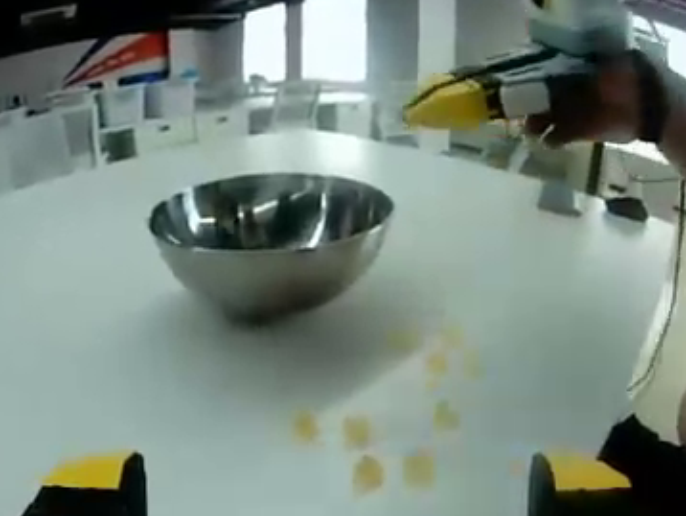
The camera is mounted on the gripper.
What's the z-distance of the spot at x=23, y=206 from the camera? [cm] Just the number.
Answer: 66.2
I'd like to know the distance between the spot at x=474, y=488 and the spot at x=516, y=424. [cm] Just the number.
Answer: 5.8
the spot at x=516, y=424 further than 30 centimeters from cam
Return a boolean.
Answer: False
What depth would a depth sensor at the camera report for the spot at x=525, y=213? [cm] Just the number.
Answer: 59.5
